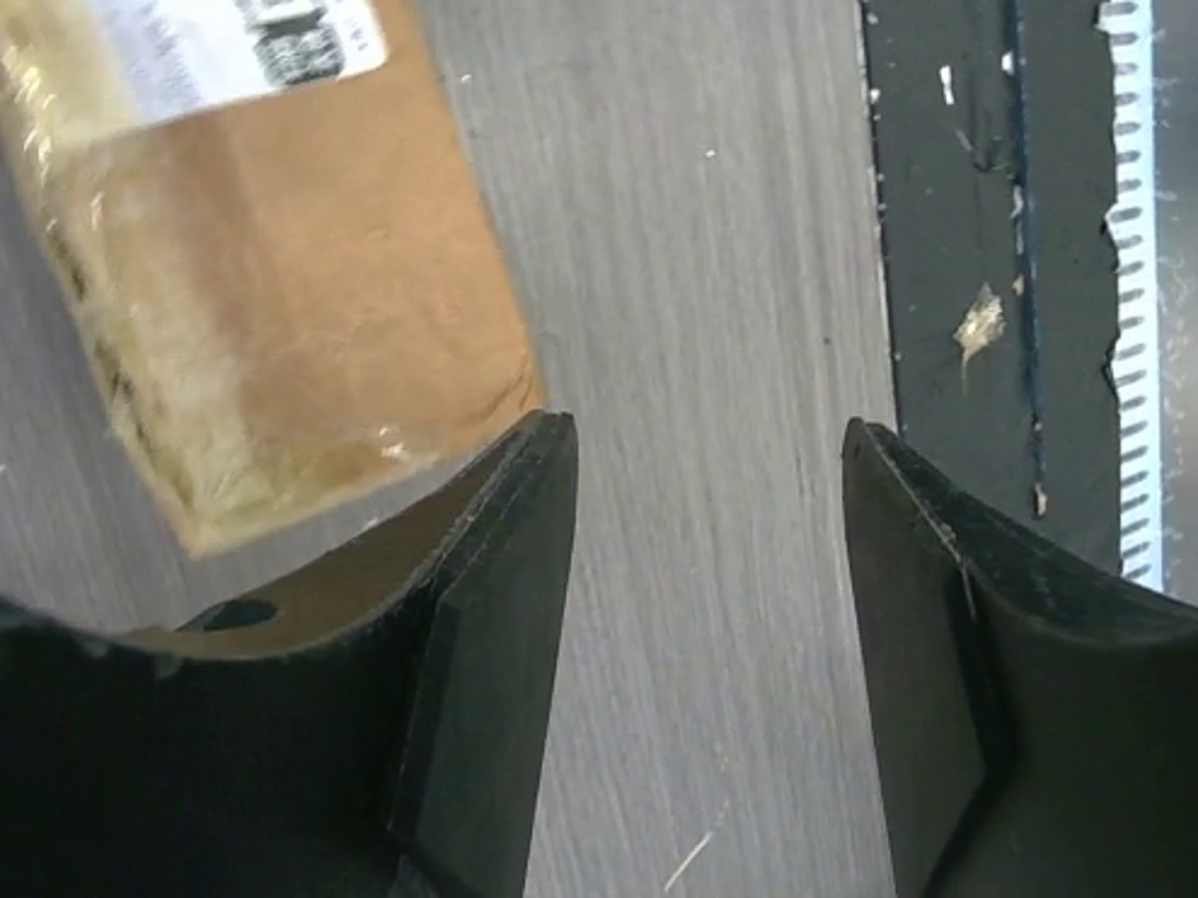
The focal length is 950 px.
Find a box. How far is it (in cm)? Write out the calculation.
Position in the image: (281, 274)
Endpoints: (15, 171), (418, 25)
Size in pixels = √((418 − 15)² + (171 − 25)²) = 429 px
Actual size ≈ 7.0 cm
Depth = focal length × actual size / size in pixels = 950 × 7.0 / 429 = 15.5 cm
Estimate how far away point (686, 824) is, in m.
0.323
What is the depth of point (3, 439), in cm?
22.1
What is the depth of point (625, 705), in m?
0.306
